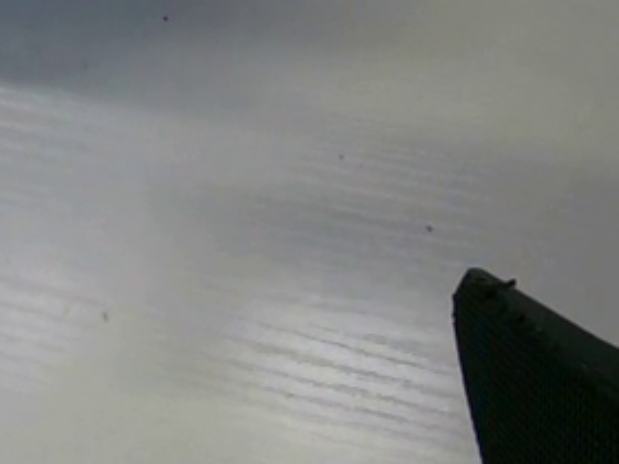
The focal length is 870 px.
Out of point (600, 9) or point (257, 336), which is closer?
point (600, 9)

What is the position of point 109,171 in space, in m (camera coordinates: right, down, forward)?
(-0.056, -0.017, 0.237)

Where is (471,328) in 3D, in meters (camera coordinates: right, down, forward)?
(0.026, 0.015, 0.142)

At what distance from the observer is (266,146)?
237 mm

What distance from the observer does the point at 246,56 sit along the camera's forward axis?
22.9 centimetres

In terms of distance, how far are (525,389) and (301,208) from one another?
0.132 meters

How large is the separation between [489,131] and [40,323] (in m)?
0.138

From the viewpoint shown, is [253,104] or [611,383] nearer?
[611,383]

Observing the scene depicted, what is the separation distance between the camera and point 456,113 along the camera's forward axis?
0.237 m

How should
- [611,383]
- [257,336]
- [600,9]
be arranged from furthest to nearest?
[257,336] → [600,9] → [611,383]

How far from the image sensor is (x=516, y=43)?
23.2cm

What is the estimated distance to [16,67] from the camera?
0.745ft

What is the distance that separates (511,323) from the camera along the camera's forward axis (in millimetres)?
123

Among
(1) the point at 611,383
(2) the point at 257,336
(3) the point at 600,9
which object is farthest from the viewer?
(2) the point at 257,336

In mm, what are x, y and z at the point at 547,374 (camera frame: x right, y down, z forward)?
(29, 17, 109)

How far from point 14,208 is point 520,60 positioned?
0.474ft

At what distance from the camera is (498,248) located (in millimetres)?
249

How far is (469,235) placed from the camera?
248mm

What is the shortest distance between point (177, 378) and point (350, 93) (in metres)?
0.097

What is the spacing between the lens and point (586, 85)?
236 millimetres

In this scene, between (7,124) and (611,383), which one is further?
(7,124)

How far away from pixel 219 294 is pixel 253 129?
1.94 inches

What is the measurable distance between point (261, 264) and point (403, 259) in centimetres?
4.0
